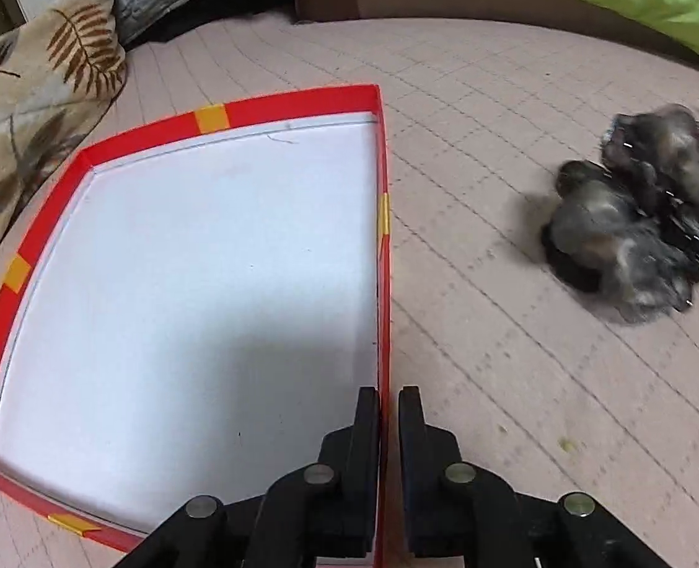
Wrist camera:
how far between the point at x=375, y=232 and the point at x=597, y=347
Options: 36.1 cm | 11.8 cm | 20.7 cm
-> 11.8 cm
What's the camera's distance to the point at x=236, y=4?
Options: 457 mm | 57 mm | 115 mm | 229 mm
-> 457 mm
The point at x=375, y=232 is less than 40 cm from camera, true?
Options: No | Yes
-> Yes
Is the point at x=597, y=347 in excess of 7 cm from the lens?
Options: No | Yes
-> Yes
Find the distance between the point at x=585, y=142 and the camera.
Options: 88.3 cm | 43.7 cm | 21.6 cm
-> 21.6 cm
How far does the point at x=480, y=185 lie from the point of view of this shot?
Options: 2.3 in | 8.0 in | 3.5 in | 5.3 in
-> 8.0 in
